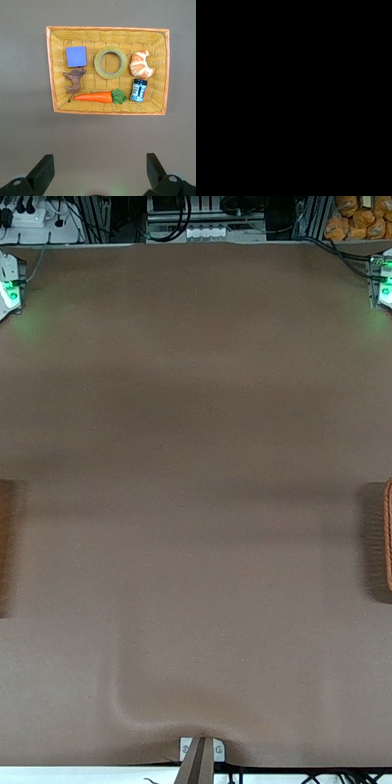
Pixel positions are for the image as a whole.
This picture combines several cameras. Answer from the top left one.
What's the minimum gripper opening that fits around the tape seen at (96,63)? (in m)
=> approximately 0.116 m
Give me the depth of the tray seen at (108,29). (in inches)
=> approximately 19.3 in
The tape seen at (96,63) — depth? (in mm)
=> approximately 551 mm
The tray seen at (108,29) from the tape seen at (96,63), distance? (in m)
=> approximately 0.118 m
